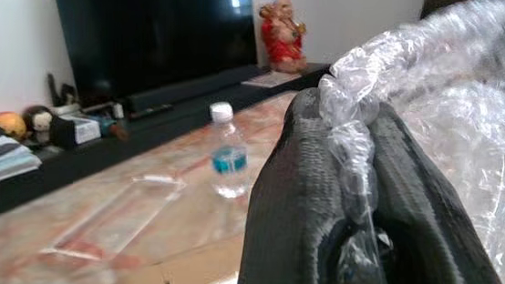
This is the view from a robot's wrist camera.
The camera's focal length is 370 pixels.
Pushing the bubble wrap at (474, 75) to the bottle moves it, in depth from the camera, farther
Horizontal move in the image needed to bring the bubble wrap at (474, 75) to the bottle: left.
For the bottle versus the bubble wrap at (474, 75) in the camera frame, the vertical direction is down.
